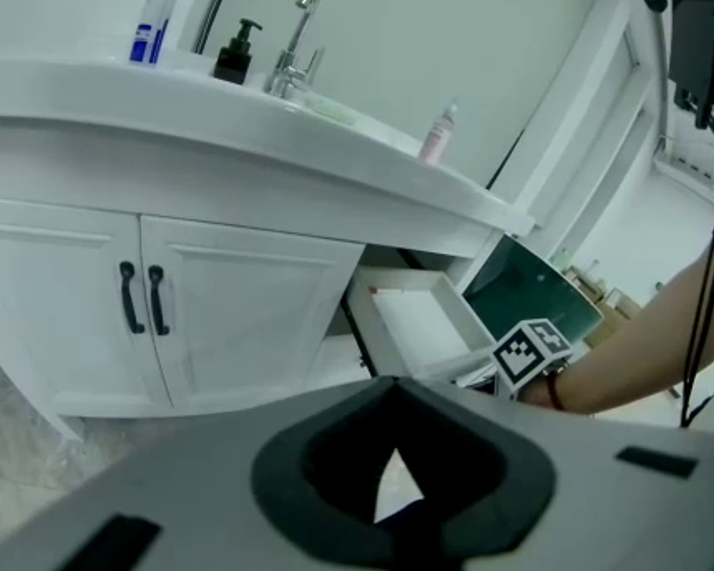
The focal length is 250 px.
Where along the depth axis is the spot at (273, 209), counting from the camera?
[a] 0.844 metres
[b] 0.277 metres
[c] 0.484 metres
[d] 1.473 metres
b

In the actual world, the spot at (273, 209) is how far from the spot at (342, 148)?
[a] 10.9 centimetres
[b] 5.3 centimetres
a

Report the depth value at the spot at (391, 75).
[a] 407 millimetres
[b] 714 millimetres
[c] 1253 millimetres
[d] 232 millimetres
b

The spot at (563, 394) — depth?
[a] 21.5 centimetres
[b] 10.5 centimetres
a

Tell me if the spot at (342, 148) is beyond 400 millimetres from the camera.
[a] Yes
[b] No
b

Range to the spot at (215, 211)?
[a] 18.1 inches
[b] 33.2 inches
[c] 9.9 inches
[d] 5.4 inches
c

